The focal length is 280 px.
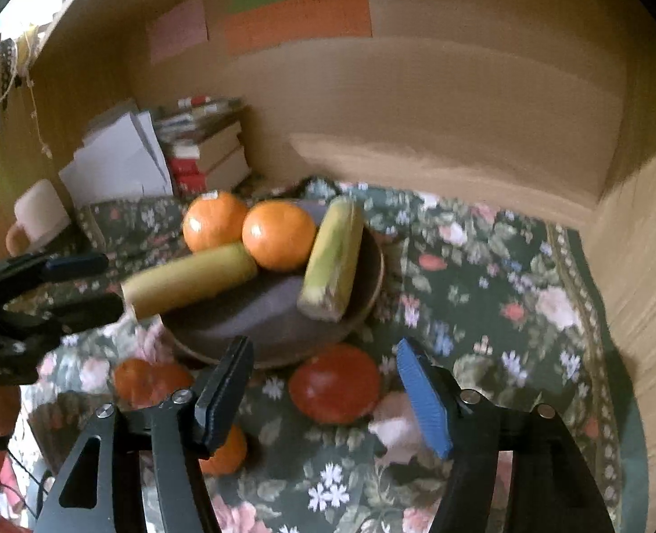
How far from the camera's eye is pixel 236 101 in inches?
13.15

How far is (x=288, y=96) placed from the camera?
0.32 m

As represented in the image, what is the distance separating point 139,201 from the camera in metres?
0.31

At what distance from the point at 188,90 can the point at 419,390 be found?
0.50 m

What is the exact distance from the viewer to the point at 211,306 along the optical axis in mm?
213

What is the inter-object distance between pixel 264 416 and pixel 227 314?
89mm

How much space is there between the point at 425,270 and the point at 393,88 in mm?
211

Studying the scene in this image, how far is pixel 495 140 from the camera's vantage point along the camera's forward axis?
0.26 m

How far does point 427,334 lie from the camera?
189mm

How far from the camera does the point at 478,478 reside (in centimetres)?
4.1

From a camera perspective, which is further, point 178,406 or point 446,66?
point 446,66

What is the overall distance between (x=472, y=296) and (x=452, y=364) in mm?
66

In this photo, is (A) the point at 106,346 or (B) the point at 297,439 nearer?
(B) the point at 297,439

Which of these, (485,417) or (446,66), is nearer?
(485,417)

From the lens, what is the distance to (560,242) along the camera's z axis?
0.839 ft

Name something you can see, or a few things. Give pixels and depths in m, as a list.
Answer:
- red tomato (334, 383): 0.131 m
- floral cloth (489, 291): 0.208 m

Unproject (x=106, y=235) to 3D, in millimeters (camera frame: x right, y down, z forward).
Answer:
(-331, -49, 316)

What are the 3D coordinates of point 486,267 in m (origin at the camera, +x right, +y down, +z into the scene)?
(0.153, 0.000, 0.237)
